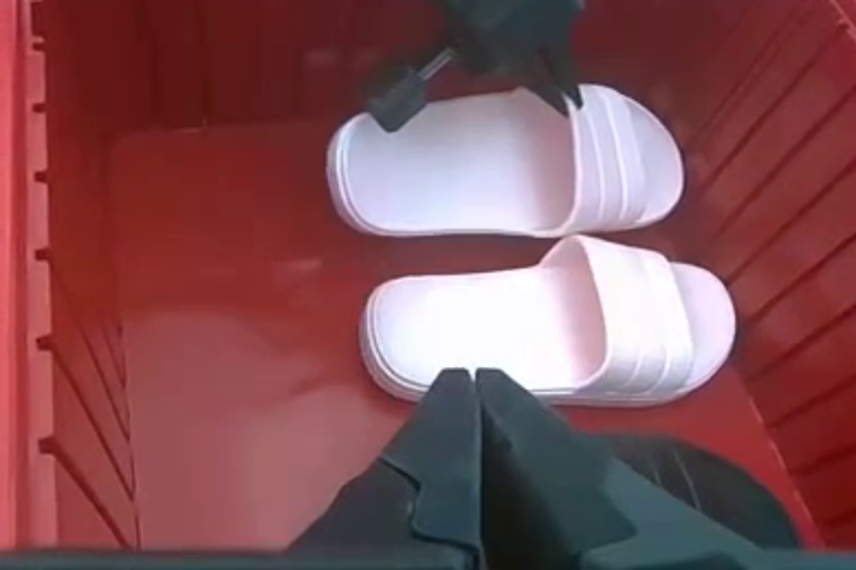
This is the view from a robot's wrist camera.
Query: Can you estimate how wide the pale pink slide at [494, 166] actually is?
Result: The pale pink slide at [494, 166]: about 93 mm.
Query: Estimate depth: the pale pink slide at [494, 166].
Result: It's 473 mm away.
